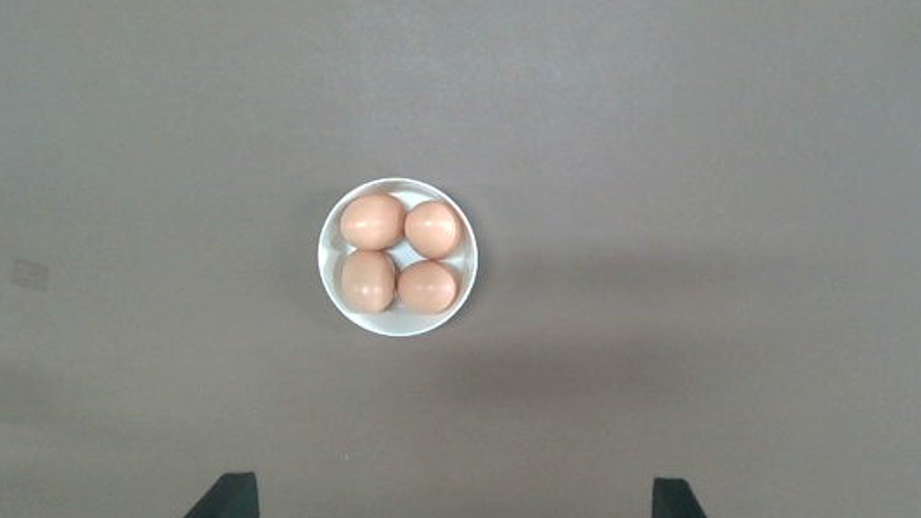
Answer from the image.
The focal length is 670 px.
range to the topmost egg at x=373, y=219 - 49.3cm
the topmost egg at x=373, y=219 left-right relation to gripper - left
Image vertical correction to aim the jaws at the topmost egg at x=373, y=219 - up
